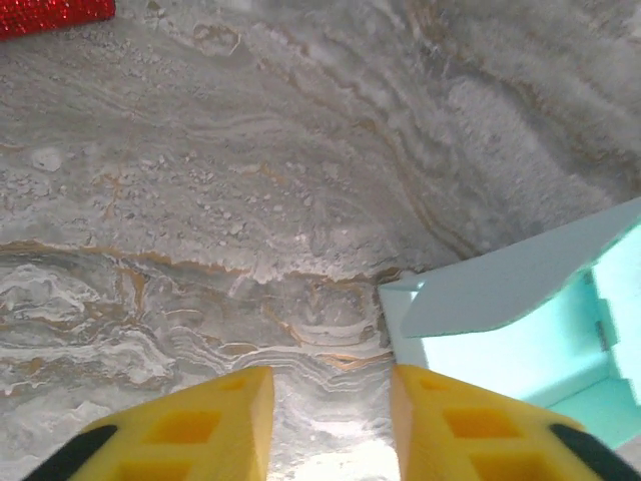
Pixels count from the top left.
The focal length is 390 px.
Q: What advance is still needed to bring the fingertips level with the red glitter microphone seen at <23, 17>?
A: About 9.8 centimetres, forward only.
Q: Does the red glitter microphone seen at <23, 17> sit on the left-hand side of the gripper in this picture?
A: yes
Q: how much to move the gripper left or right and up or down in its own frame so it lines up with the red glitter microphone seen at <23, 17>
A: It's 11.6 centimetres left and 8.4 centimetres up in the gripper's frame.
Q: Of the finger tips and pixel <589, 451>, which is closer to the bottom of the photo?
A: Pixel <589, 451> is closer to the bottom edge than the finger tips.
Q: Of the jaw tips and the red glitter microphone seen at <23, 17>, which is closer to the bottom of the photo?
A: The jaw tips are nearer the bottom of the photo than the red glitter microphone seen at <23, 17>.
